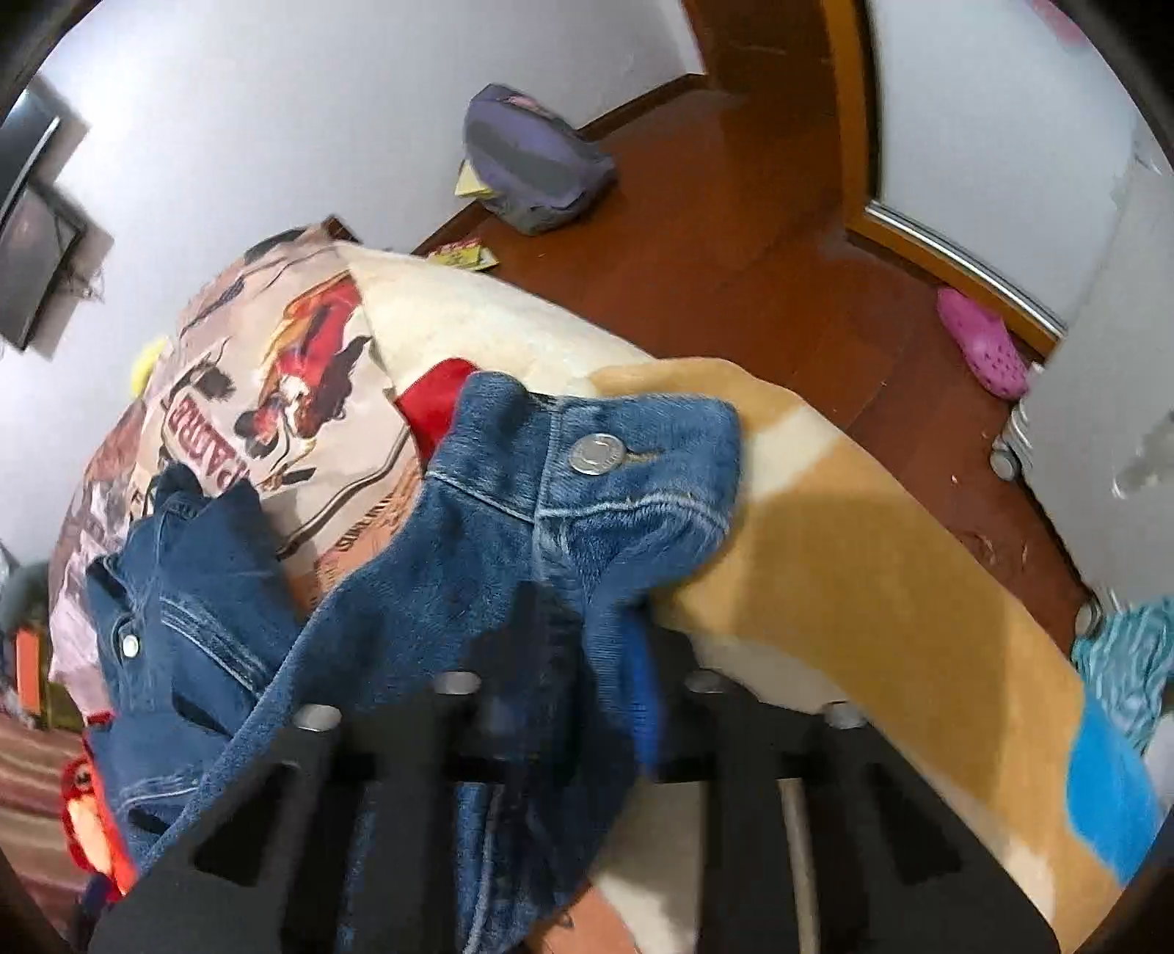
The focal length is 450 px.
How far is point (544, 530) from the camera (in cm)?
12.4
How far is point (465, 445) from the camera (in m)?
0.136
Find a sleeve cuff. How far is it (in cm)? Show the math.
Location: (587, 454)
Opposite edges: (446, 438), (740, 472)
Size in pixels = sqrt((740 - 446)^2 + (472 - 438)^2) = 296 px
True size ≈ 8.9 cm
Distance = focal length * true size / size in pixels = 450 * 8.9 / 296 = 13.5 cm
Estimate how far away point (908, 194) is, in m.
0.520
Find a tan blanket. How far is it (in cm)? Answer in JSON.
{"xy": [880, 588], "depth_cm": 10.7}
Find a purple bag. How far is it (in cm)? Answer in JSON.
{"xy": [536, 168], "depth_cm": 95.3}
